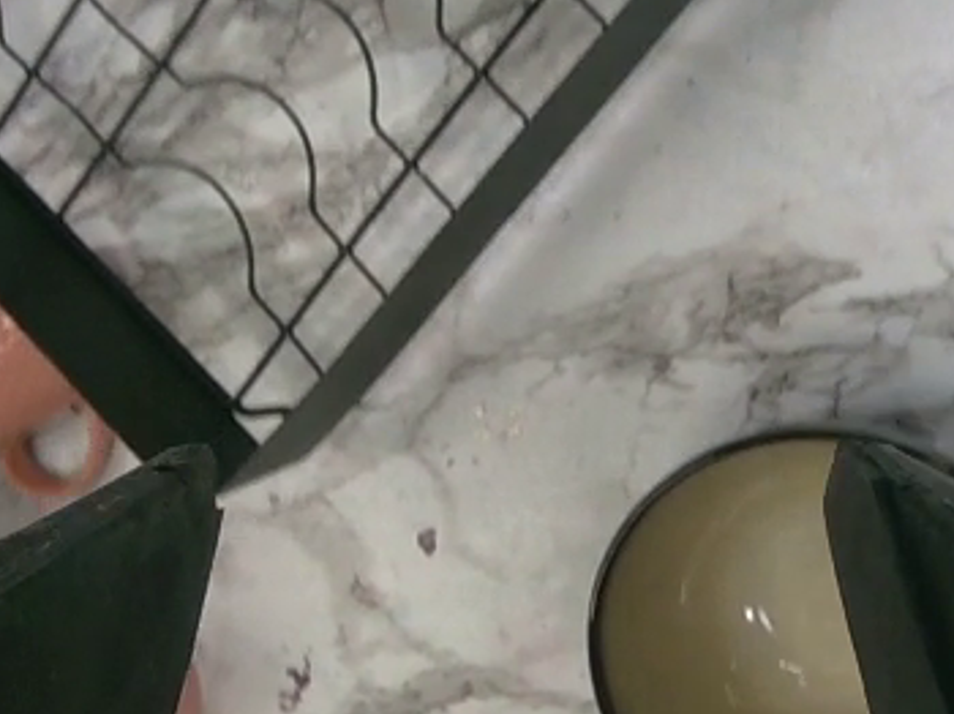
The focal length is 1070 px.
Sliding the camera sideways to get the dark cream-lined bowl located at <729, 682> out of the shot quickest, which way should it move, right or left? Left.
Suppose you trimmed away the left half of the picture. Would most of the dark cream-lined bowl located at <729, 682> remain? Yes.
